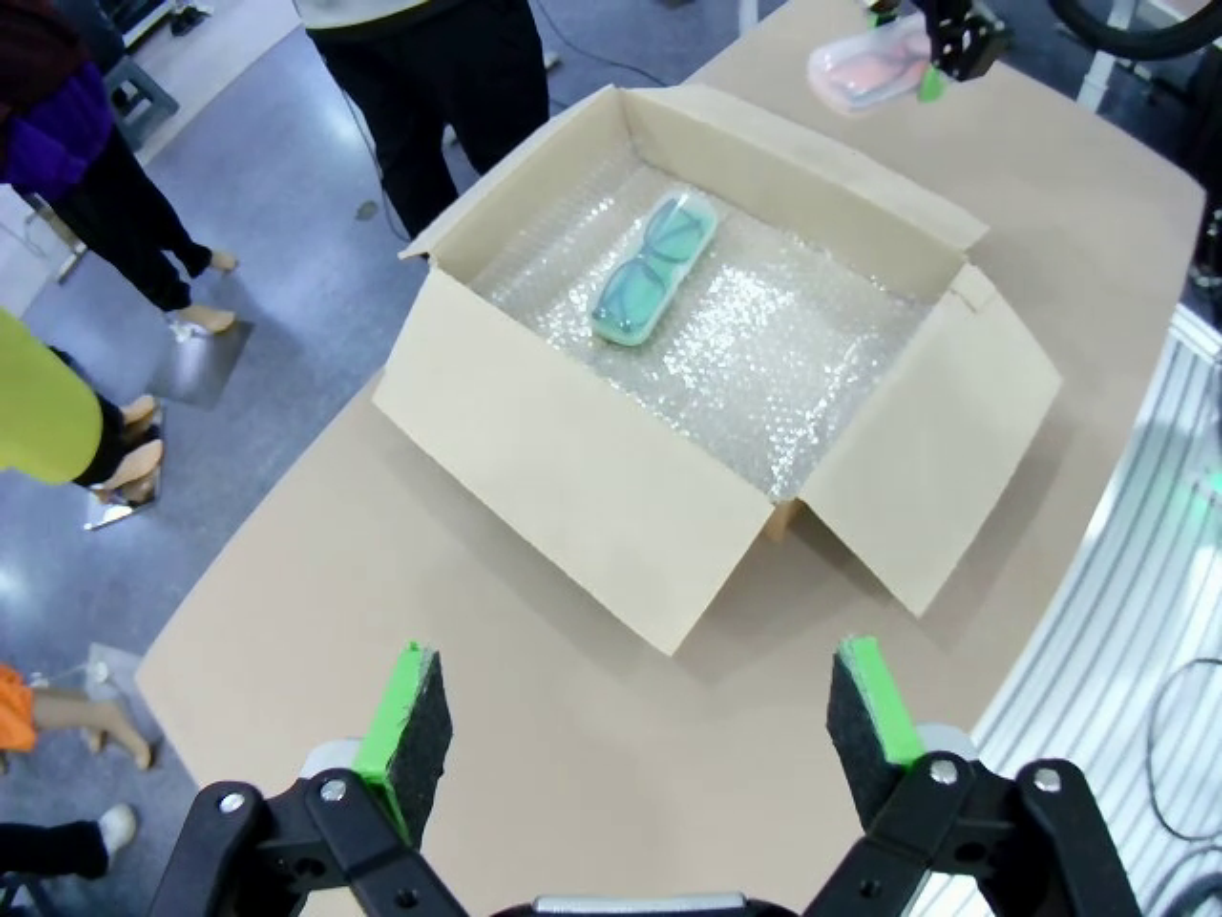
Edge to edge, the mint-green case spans 2.0 in.
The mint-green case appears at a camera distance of 23.3 in.
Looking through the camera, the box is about 19.1 in away.
